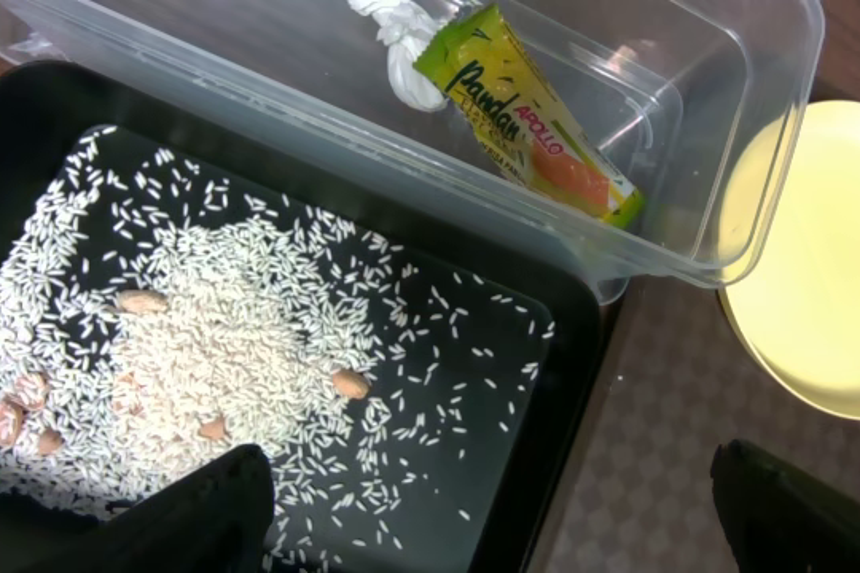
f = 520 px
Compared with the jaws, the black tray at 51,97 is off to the left.
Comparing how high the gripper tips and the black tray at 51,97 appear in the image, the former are lower.
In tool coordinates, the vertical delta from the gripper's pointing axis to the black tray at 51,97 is 4.9 centimetres up.
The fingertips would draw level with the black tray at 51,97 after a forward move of 15.9 centimetres.
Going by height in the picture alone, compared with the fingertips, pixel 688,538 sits lower.
